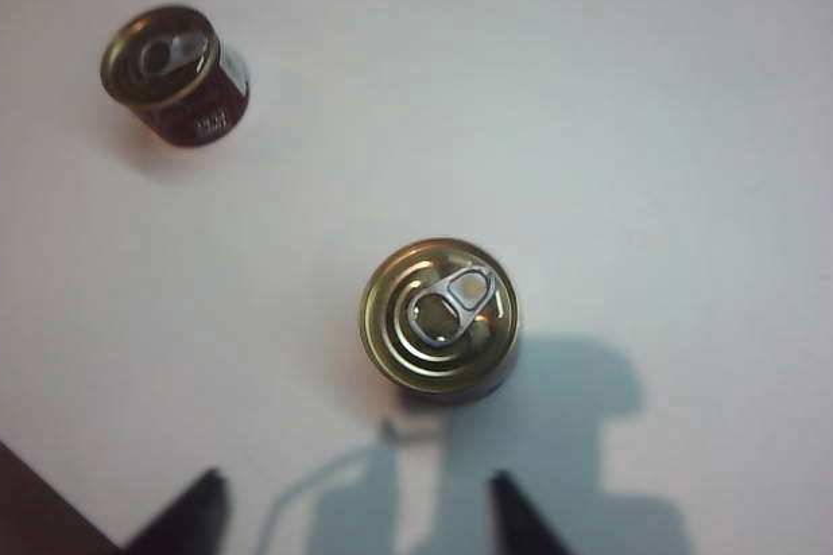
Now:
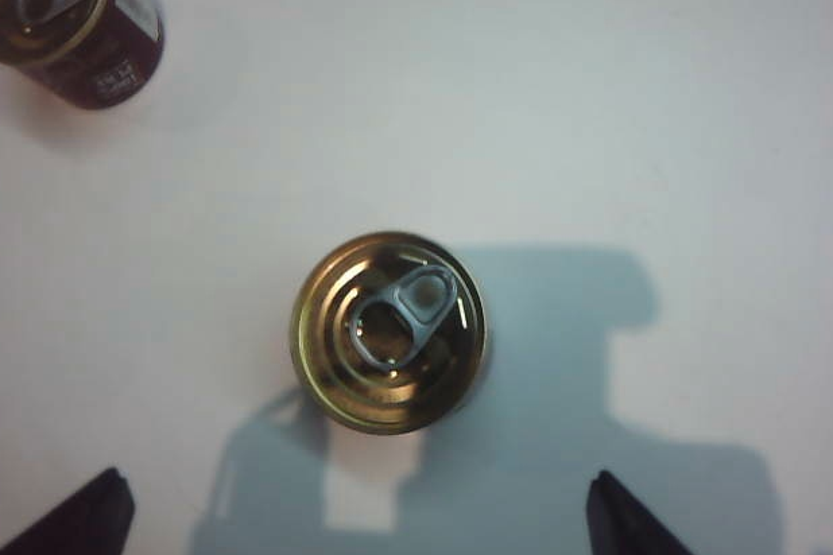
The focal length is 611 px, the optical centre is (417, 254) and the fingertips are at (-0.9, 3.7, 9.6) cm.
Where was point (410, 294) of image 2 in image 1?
[458, 287]
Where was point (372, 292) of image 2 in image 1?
[426, 285]
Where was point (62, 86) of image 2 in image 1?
[167, 127]
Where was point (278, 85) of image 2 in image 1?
[344, 131]
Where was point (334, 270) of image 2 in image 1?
[396, 267]
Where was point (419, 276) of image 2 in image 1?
[465, 274]
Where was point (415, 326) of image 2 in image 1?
[461, 312]
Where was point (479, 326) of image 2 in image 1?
[512, 313]
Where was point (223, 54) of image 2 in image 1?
[298, 107]
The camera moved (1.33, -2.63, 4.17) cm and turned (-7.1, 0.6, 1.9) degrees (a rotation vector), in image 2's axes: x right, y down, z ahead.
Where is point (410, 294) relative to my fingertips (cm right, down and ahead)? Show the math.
Match in image 1: (458, 287)
Lens distortion: small
With the camera's turn undone = (458, 287) rotated by (7.1, -0.6, -1.9) degrees = (451, 210)
Shift in y = 210 − 294 = -84 px
Pixels from centre = 210 − 254 = -44 px
Depth = (focal length × move down − pixels from centre × move ahead) / shift = (611 × (-2.63) − (-44) × 4.17) / (-84) = (-1606.93 − (-183.48)) / (-84) = -1423.45 / (-84) = 16.9 cm
Right of the camera = (x − centre x) × depth / focal length = (410 − 417) × 16.9 / 611 = -0.2 cm
Down from the camera = (y − centre y) × depth / focal length = (294 − 254) × 16.9 / 611 = 1.1 cm
From the fingertips = (right, down, depth) − fingertips = (-0.2, 1.1, 16.9) − (-0.9, 3.7, 9.6) = (0.7, -2.6, 7.3) cm
Would the fingertips close on that exact spot? no
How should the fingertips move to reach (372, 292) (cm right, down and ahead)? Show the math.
Match in image 1: (426, 285)
Lens distortion: small
With the camera's turn undone = (426, 285) rotated by (7.1, -0.6, -1.9) degrees = (419, 209)
Shift in y = 209 − 292 = -83 px
Pixels from centre = 209 − 254 = -45 px
Depth = (focal length × move down − pixels from centre × move ahead) / shift = (611 × (-2.63) − (-45) × 4.17) / (-83) = (-1606.93 − (-187.65)) / (-83) = -1419.28 / (-83) = 17.1 cm
Right of the camera = (x − centre x) × depth / focal length = (372 − 417) × 17.1 / 611 = -1.3 cm
Down from the camera = (y − centre y) × depth / focal length = (292 − 254) × 17.1 / 611 = 1.1 cm
From the fingertips = (right, down, depth) − fingertips = (-1.3, 1.1, 17.1) − (-0.9, 3.7, 9.6) = (-0.4, -2.6, 7.5) cm
Would the fingertips close on that exact spot? no
